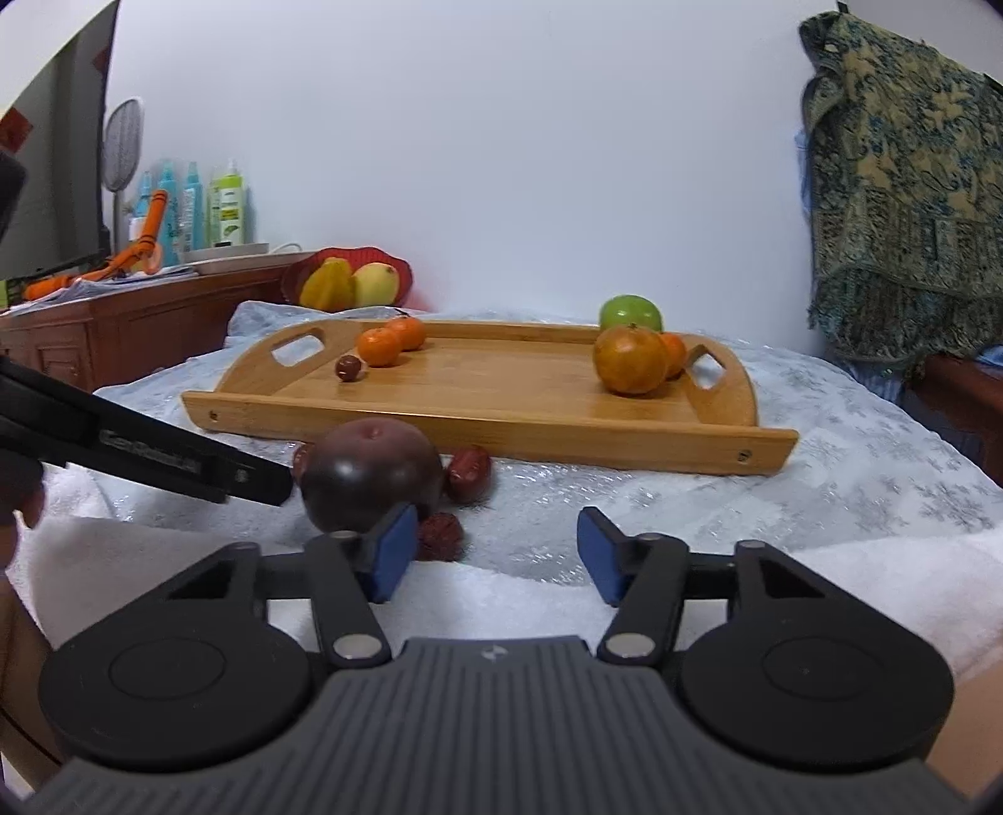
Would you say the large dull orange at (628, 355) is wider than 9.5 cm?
no

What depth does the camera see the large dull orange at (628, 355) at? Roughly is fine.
30 cm

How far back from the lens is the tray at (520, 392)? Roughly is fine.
33 cm

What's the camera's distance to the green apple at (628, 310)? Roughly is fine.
38 cm

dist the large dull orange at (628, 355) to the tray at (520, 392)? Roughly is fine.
8 cm

